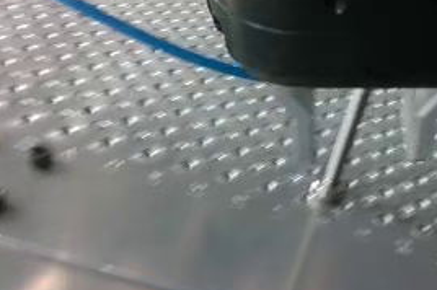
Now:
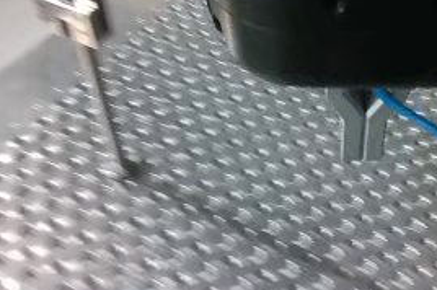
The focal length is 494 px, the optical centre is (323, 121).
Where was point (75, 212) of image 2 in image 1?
out of view
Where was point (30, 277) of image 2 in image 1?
out of view
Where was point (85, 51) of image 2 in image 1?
out of view
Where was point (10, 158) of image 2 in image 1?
out of view
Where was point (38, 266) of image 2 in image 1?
out of view
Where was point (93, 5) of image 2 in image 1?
out of view
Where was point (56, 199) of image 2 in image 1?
out of view
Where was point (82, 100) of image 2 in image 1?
out of view
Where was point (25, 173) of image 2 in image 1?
out of view
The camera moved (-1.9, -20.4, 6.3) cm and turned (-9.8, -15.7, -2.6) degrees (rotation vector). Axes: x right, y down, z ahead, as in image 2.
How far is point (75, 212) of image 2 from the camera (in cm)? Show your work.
In image 1: out of view, so can't triangulate
Estimated depth ≈ 29.1 cm
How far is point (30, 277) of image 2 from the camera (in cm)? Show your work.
In image 1: out of view, so can't triangulate
Estimated depth ≈ 26.0 cm
